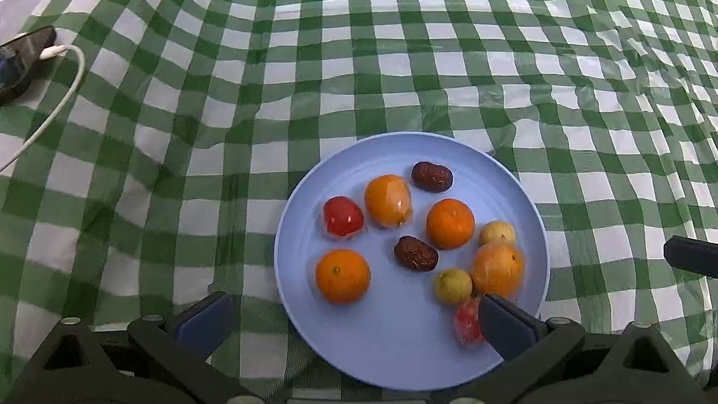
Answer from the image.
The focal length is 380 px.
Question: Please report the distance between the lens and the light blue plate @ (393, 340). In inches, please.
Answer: 9.8 in

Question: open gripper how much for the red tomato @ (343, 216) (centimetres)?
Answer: 2.9 cm

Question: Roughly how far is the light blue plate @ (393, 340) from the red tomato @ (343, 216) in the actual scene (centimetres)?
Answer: 9.6 cm

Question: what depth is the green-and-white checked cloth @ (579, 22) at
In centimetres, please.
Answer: 41.1 cm

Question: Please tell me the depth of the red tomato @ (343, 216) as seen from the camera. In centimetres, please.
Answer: 27.4 cm

